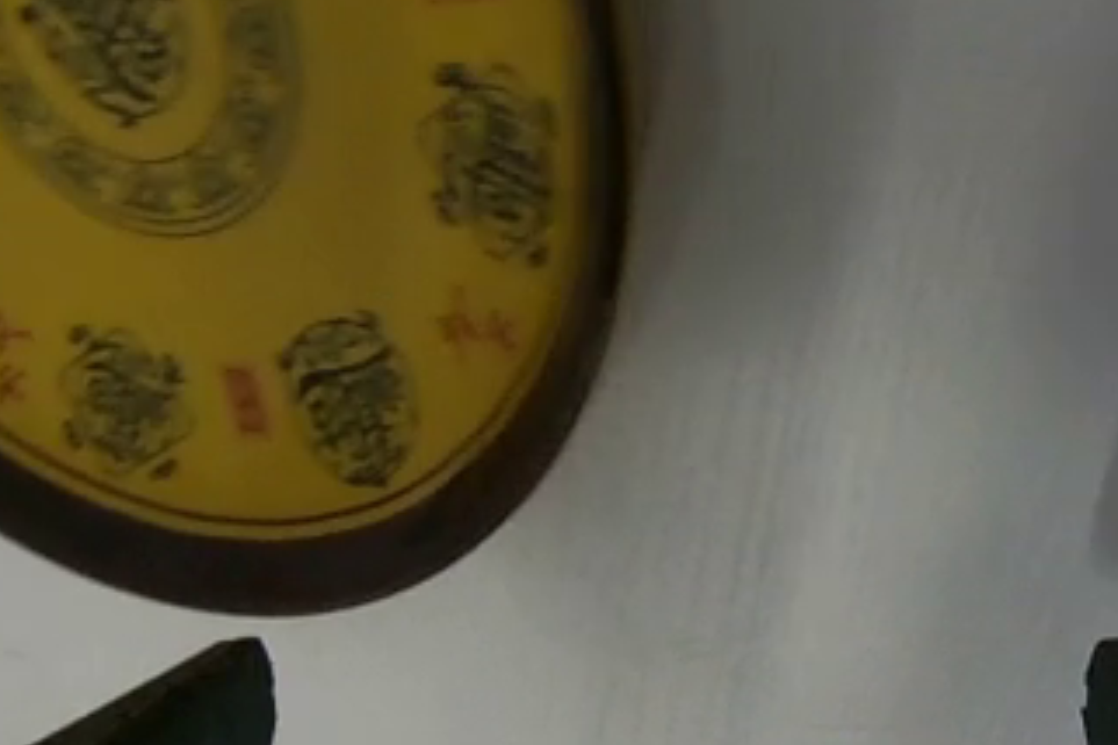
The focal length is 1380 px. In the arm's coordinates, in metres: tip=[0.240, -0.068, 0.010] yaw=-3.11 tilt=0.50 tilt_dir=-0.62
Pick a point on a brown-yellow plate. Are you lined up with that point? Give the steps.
Brown-yellow plate: pixel (95, 15)
Spot straight below the gripper: (771, 540)
Gap right in the picture ~ -0.086 m
Gap up in the picture ~ 0.060 m
Picture right, in the arm's axes = (cos(yaw), sin(yaw)) = (cos(-3.11), sin(-3.11)) = (-1.000, -0.032)
Picture up, in the arm's axes = (-sin(yaw), cos(yaw)) = (0.032, -1.000)
Move = gap right * picture right + gap up * picture up = -0.086 * (-1.000, -0.032) + 0.060 * (0.032, -1.000) = (0.088, -0.057) m
New position = tip + move = (0.240, -0.068) + (0.088, -0.057) = (0.328, -0.125) m
Distance to move = sqrt(0.088**2 + (-0.057)**2) = 0.105 m
Lined up (within 0.02 m)? 0.105 >= 0.02, so no
